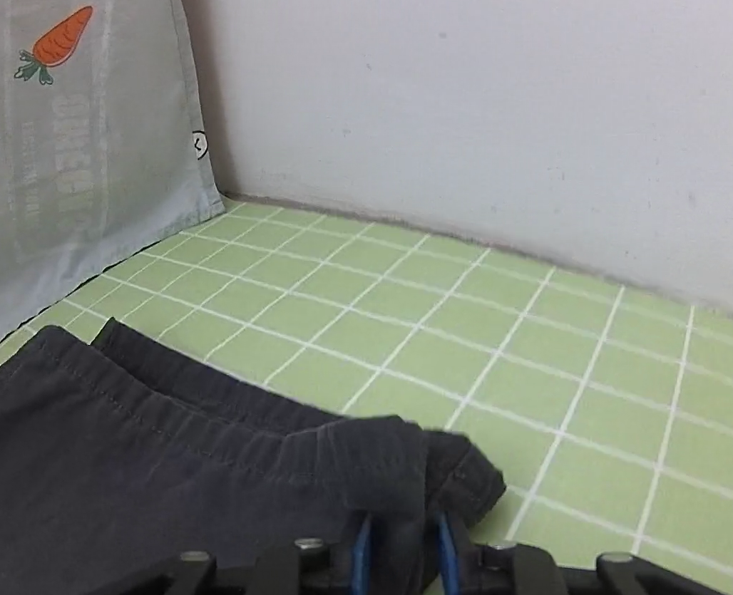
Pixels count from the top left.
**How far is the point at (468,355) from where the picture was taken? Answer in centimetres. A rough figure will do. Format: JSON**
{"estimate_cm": 24}

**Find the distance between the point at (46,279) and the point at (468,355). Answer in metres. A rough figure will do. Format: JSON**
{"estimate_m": 0.34}

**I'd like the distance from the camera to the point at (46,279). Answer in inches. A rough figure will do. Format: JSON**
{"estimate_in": 15}

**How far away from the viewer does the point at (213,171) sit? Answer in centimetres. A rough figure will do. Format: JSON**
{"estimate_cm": 49}

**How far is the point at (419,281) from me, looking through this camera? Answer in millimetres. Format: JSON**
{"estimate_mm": 300}

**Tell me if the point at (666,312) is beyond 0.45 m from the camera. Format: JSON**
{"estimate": false}

